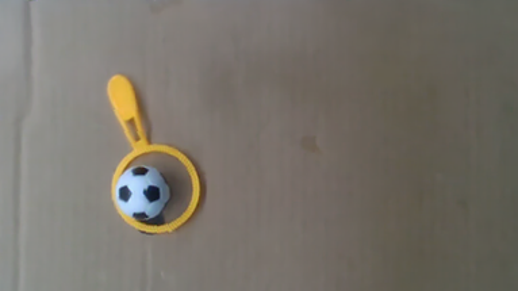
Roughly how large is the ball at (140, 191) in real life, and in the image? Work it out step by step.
Physical size: about 3.3 cm
Endpoints: (123, 174), (160, 211)
Size in pixels = sqrt((160 - 123)^2 + (211 - 174)^2) = 52 px
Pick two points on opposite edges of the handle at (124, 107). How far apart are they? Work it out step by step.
Physical size: about 5.2 cm
Endpoints: (116, 75), (136, 148)
Size in pixels = sqrt((136 - 116)^2 + (148 - 75)^2) = 76 px
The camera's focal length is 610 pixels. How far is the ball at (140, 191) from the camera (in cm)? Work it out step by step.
Depth = focal length * physical size / size in pixels = 610 * 3.3 / 52 = 38.7 cm
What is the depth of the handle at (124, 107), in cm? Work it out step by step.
Depth = focal length * physical size / size in pixels = 610 * 5.2 / 76 = 41.7 cm
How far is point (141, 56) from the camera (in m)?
0.42
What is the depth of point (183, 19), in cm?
41.9
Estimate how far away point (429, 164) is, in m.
0.42
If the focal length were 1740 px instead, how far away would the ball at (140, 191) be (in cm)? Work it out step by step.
Depth = focal length * physical size / size in pixels = 1740 * 3.3 / 52 = 110.4 cm
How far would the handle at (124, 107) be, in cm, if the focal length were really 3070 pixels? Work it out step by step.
Depth = focal length * physical size / size in pixels = 3070 * 5.2 / 76 = 210.1 cm
